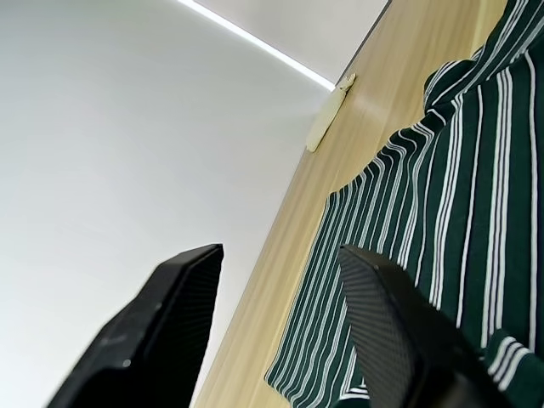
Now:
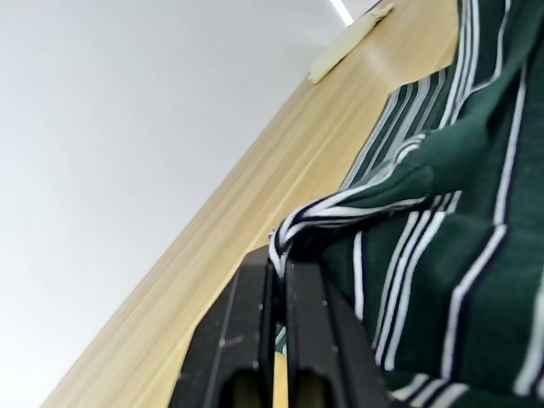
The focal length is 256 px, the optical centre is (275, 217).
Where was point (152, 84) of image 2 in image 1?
[185, 195]
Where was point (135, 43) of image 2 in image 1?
[168, 171]
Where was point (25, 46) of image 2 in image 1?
[95, 199]
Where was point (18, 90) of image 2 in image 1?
[96, 231]
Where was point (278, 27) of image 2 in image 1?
[268, 118]
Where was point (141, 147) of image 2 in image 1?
[187, 244]
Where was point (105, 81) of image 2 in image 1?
[153, 205]
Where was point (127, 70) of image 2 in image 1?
[167, 192]
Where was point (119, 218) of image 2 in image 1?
hidden
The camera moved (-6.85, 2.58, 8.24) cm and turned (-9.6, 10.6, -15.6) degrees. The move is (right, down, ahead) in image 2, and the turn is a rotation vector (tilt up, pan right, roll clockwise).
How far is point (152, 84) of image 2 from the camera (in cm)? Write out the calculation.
Same point in image 1: (185, 195)
Lens distortion: small
Without the rotation = (185, 195) rotated by (9.6, -10.6, 15.6) degrees = (140, 113)
Shift in y = 113 - 84 = 29 px
Pixels from centre = 113 - 217 = -104 px
Depth = (focal length * move down - pixels from centre * move ahead) / shift = (256 * 2.58 - (-104) * 8.24) / 29 = (660.48 - (-856.96)) / 29 = 1517.44 / 29 = 52.3 cm
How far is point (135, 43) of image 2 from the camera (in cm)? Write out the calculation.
Same point in image 1: (168, 171)
Lens distortion: small
Without the rotation = (168, 171) rotated by (9.6, -10.6, 15.6) degrees = (125, 79)
Shift in y = 79 - 43 = 36 px
Pixels from centre = 79 - 217 = -138 px
Depth = (focal length * move down - pixels from centre * move ahead) / shift = (256 * 2.58 - (-138) * 8.24) / 36 = (660.48 - (-1137.12)) / 36 = 1797.6 / 36 = 49.9 cm
